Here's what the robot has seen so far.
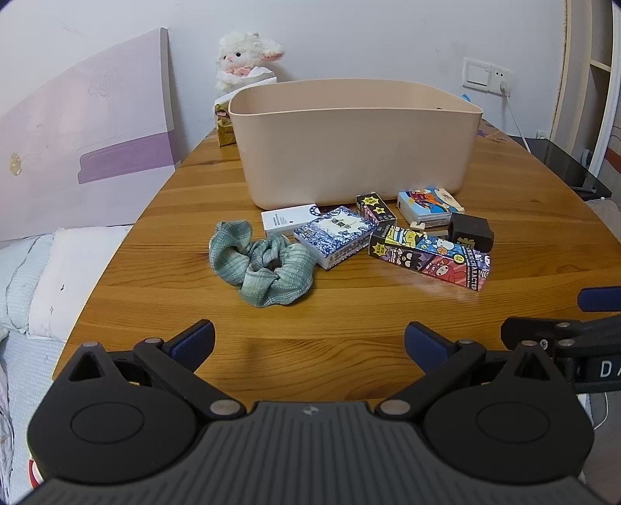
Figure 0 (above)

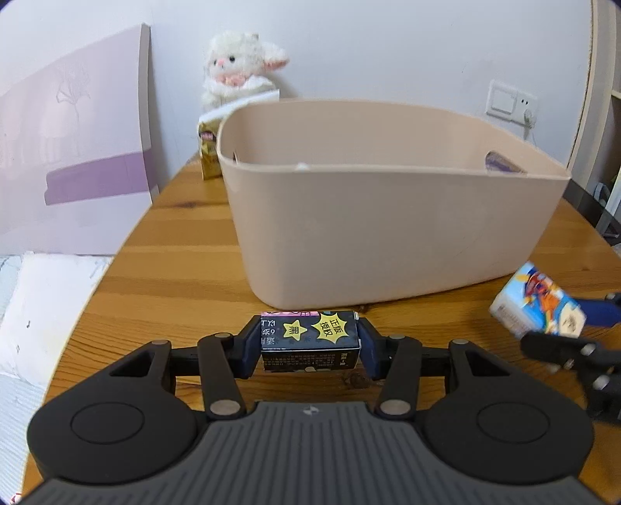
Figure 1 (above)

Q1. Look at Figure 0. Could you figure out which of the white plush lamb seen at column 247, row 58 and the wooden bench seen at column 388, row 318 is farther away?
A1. the white plush lamb

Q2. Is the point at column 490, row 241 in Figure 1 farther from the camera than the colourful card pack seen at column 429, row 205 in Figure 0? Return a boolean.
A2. false

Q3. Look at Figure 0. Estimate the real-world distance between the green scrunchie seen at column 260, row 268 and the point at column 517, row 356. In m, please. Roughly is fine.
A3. 0.20 m

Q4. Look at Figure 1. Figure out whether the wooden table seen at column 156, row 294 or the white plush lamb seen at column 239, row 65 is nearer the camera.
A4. the wooden table

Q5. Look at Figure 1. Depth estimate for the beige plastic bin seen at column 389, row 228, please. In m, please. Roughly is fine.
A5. 0.16 m

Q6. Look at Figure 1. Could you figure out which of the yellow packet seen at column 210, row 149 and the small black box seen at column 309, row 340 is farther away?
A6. the yellow packet

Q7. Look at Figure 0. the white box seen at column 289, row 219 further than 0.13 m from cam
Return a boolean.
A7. true

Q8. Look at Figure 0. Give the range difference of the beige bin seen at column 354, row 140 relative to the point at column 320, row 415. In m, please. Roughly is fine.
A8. 0.21 m

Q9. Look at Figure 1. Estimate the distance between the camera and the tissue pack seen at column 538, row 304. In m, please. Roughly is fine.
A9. 0.14 m

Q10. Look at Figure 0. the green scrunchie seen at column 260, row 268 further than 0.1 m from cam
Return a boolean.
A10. true

